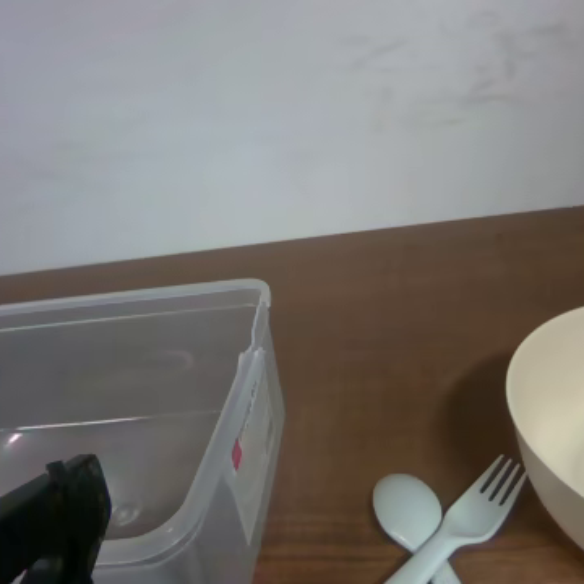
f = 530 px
I'm aiming for the container at [128, 375]: left or right from here?
Options: left | right
left
how far ahead along the gripper direction is the container at [128, 375]
Options: 23 cm | 42 cm | 75 cm | 13 cm
23 cm
